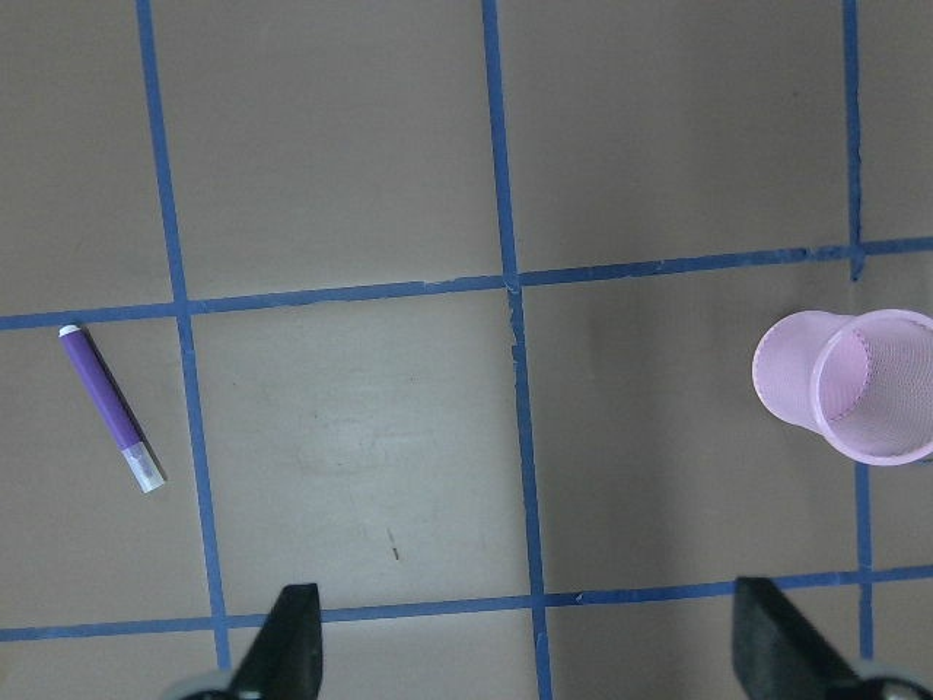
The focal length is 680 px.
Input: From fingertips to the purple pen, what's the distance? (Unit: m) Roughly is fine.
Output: 0.44
